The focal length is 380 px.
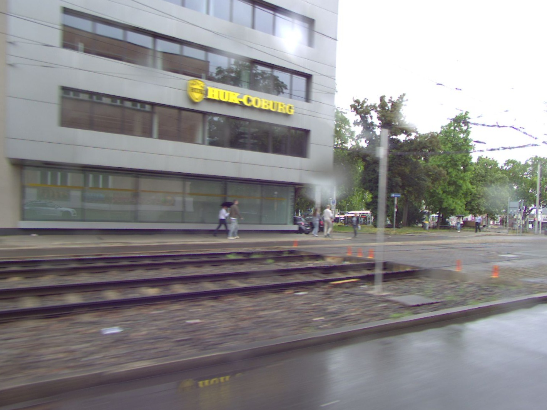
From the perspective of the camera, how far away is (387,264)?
11.5 metres

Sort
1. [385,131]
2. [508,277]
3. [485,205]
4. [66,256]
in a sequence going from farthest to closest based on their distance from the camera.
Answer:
[485,205] > [66,256] > [508,277] > [385,131]

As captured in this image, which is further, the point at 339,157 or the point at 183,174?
the point at 339,157

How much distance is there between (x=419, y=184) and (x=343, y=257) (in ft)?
99.7

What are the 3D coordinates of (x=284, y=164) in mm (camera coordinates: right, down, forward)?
(597, -2142, 20991)

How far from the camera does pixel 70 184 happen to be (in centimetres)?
1800

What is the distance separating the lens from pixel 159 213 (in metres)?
20.3

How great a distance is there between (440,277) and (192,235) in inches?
486

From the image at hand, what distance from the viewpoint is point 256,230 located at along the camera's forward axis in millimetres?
23304

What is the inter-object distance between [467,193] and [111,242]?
55.3m

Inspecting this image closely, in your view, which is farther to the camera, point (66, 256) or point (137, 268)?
point (66, 256)

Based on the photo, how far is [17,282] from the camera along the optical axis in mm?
6885

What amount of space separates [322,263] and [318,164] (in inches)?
502

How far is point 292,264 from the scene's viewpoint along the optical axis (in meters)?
10.8

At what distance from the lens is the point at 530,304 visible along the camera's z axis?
23.1ft

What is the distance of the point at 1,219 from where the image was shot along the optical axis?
16.3 m

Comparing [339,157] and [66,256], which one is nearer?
[66,256]

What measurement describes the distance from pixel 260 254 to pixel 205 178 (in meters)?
10.1

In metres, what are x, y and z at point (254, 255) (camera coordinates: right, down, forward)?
(-0.60, 1.48, 11.61)

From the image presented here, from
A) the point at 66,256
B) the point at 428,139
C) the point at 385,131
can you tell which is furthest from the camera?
the point at 428,139

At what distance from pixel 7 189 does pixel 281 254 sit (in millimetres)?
12963

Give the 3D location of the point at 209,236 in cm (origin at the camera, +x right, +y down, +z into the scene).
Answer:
(-320, 153, 1873)

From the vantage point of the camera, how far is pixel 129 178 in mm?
19516
